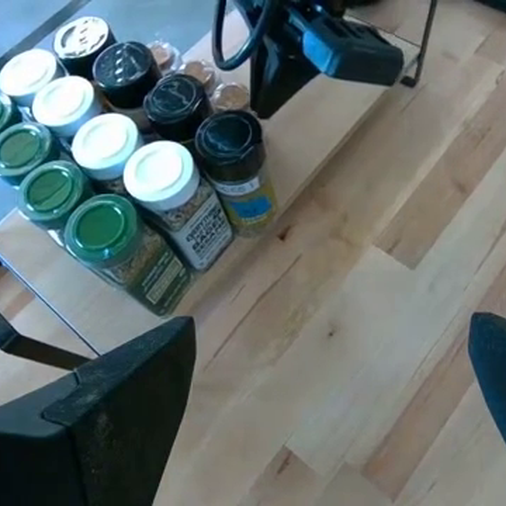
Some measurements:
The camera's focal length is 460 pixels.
From the fingertips, the distance to the jar near column 111, row 241 comes to 19 centimeters.
